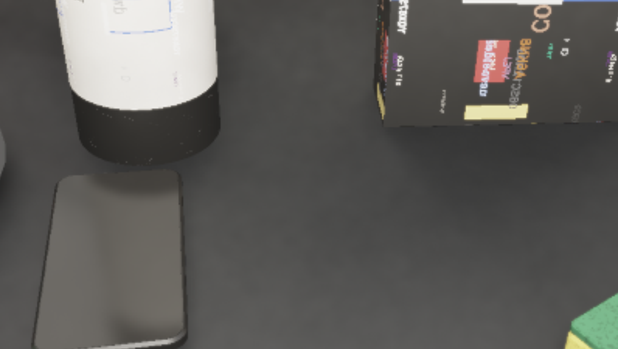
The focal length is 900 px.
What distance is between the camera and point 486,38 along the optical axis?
0.57 meters

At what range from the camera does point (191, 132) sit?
566mm

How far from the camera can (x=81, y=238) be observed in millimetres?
497

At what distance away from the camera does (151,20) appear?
513mm

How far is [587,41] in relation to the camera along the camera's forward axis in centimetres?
57.4

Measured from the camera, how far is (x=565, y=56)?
22.82 inches

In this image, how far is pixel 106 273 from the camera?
1.553 feet

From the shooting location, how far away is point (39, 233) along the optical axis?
0.51 m
